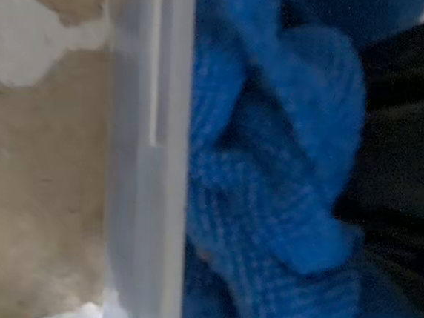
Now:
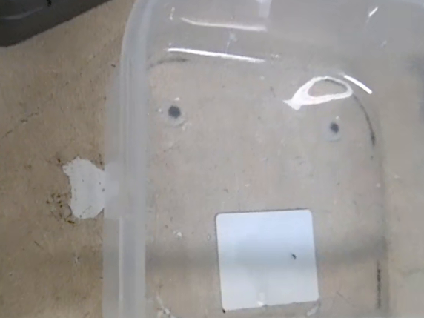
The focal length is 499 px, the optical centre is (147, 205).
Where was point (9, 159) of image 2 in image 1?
out of view
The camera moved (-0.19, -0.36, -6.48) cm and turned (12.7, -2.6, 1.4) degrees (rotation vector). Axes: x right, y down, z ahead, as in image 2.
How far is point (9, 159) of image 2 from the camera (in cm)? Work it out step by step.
Match in image 1: out of view, so can't triangulate
Depth by eye: about 17.5 cm
